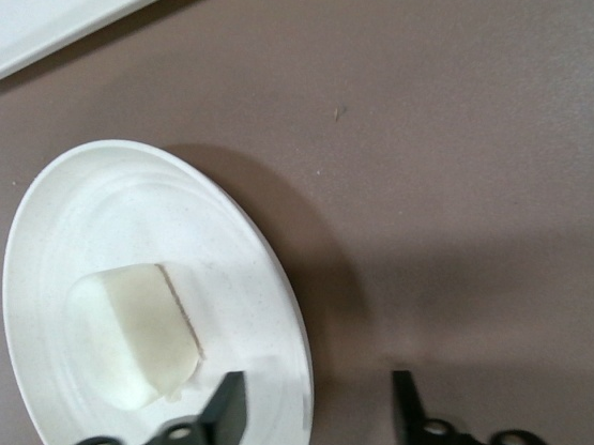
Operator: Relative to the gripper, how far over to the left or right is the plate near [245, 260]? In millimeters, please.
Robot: left: 32 millimetres
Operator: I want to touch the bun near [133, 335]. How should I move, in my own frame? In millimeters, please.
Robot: left: 81 millimetres, up: 17 millimetres and forward: 17 millimetres
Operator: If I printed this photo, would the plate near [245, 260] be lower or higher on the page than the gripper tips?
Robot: higher
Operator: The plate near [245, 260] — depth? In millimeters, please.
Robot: 178 millimetres
